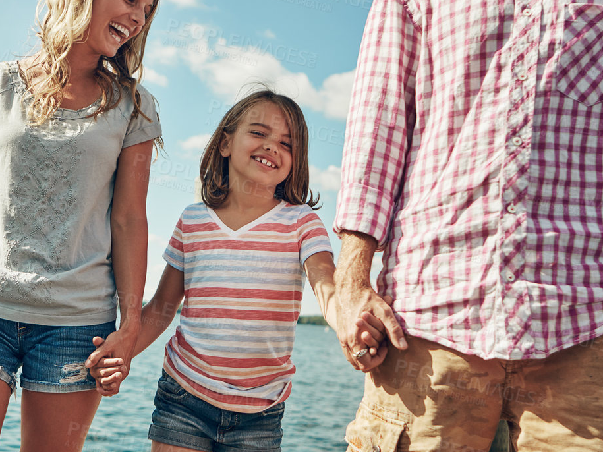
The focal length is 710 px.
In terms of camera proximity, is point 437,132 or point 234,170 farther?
point 234,170

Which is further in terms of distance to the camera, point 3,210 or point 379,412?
point 3,210

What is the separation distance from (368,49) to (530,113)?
40cm

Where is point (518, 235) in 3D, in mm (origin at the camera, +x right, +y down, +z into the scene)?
(415, 17, 1452)

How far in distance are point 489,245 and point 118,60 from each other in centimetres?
136

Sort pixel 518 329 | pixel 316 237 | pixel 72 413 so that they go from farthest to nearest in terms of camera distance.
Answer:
pixel 316 237
pixel 72 413
pixel 518 329

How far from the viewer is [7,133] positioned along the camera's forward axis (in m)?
1.96

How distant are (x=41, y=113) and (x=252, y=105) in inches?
30.2

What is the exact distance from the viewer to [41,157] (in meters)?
1.95

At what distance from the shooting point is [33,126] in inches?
77.3

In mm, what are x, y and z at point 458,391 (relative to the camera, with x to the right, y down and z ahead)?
(302, 324, 1471)

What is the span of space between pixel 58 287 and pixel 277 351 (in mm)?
687

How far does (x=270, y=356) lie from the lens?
2.17 meters

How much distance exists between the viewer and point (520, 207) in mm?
1466

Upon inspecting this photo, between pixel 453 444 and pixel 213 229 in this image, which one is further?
pixel 213 229

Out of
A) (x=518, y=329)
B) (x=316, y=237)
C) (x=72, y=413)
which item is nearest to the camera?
(x=518, y=329)

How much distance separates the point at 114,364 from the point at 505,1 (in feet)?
4.31

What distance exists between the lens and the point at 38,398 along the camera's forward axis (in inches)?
74.3

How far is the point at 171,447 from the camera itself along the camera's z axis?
6.74 ft

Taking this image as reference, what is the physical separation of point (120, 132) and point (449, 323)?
1.13 meters

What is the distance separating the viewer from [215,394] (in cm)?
208

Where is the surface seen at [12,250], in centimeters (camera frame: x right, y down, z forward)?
(-80, 7, 190)

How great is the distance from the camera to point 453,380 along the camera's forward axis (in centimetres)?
147
